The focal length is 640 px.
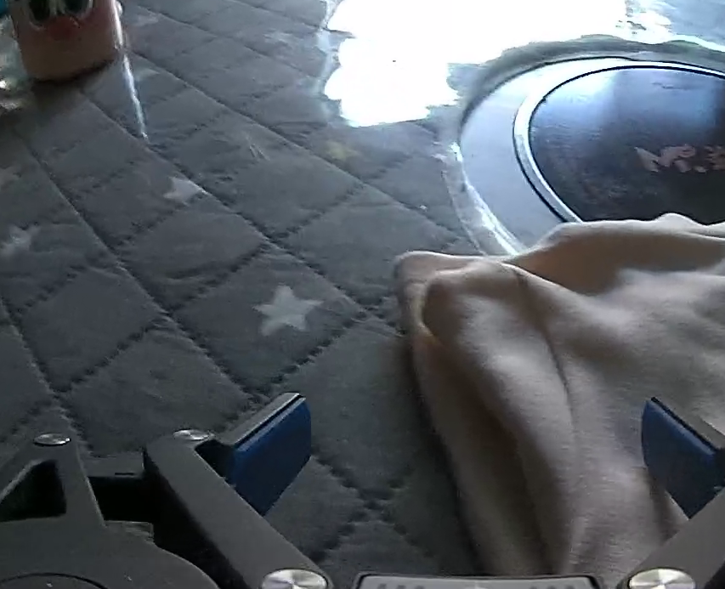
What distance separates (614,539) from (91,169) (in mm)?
302

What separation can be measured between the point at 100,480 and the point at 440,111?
28.9cm

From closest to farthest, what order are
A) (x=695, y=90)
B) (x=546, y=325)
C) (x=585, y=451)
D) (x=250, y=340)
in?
1. (x=585, y=451)
2. (x=546, y=325)
3. (x=250, y=340)
4. (x=695, y=90)

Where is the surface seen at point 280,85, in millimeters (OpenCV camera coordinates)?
(-53, -125, 368)

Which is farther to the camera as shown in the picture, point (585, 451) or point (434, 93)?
point (434, 93)

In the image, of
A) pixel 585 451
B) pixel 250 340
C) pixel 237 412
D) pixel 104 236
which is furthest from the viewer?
pixel 104 236

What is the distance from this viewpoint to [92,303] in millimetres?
244

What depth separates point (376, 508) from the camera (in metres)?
0.176

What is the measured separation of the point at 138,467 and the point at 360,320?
142 millimetres

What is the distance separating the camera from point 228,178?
299mm

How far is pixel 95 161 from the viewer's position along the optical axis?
1.054 ft

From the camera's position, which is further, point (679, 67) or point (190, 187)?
point (679, 67)

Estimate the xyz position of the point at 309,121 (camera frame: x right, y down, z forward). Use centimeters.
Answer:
(-3.0, -9.3, 33.4)

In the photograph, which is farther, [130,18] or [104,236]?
[130,18]

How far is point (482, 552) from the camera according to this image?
0.529 feet

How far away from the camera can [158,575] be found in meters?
0.065

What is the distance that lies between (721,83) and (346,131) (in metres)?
0.258

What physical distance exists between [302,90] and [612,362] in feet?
0.849

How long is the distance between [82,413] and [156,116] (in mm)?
208

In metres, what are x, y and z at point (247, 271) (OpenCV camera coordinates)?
(-0.046, -0.009, 0.252)

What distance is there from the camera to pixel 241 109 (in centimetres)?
34.9

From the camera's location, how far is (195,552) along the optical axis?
75mm

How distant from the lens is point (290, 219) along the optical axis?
0.274 meters
